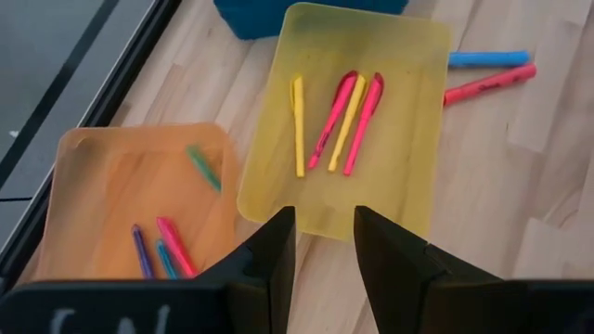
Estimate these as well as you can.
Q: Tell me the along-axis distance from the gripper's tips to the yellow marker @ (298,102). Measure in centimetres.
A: 29.0 centimetres
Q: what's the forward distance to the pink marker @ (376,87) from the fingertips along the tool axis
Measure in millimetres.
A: 292 millimetres
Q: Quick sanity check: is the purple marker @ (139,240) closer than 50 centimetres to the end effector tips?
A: Yes
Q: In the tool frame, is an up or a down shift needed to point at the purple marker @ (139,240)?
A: Down
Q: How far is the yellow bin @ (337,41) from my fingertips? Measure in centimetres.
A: 35.3 centimetres
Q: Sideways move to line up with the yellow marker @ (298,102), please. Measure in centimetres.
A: Left by 1.3 centimetres
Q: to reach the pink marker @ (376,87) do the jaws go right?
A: Yes
